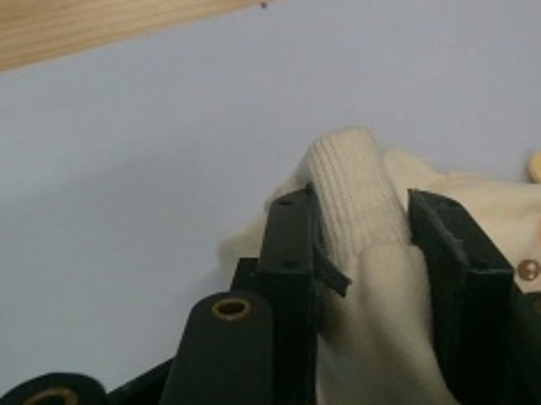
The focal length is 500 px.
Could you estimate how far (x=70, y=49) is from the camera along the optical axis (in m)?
0.247

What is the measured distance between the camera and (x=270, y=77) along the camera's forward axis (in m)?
0.232

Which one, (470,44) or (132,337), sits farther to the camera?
(470,44)

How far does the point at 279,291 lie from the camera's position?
0.080m

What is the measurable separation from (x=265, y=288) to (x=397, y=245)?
0.100 ft

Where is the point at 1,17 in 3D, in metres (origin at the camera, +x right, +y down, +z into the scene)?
(-0.127, -0.087, 0.251)

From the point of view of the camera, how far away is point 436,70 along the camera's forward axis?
24.5 centimetres

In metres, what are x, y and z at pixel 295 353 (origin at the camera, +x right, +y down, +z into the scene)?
(0.004, 0.025, 0.081)

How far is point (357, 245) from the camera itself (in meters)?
0.099

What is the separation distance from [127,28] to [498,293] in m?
0.232

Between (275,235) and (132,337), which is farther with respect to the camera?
(132,337)

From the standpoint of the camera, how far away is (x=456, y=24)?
25.8 cm

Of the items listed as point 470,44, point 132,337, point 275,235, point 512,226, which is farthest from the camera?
point 470,44

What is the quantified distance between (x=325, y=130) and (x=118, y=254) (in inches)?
4.00

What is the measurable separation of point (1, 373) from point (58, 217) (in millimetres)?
58

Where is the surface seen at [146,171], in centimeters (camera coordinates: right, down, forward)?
(-5.0, -1.2, 20.7)

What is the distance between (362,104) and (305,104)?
2.7cm

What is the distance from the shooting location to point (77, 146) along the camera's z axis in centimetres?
20.8

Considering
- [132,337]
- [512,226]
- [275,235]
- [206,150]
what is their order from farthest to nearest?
[206,150] → [132,337] → [512,226] → [275,235]

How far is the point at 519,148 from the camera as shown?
0.232 metres

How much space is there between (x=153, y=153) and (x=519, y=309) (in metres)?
0.167

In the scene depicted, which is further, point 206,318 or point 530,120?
point 530,120

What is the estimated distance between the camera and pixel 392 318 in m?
0.086
